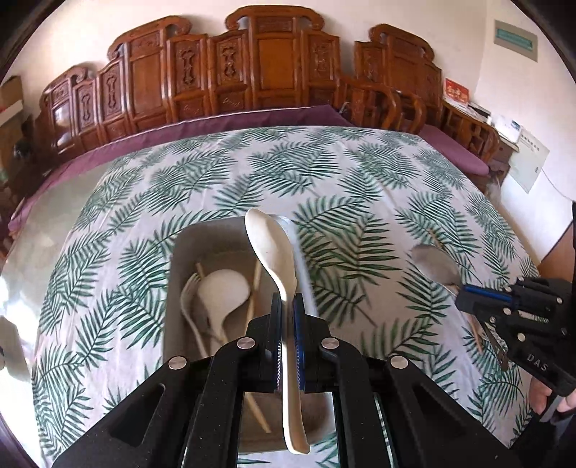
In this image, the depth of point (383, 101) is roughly 26.3 inches.
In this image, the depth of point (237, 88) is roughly 35.5 inches.
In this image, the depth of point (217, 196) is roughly 13.0 inches.
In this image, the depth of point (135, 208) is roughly 12.3 inches.
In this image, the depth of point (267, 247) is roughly 4.7 inches.
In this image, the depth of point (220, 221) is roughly 8.8 inches.
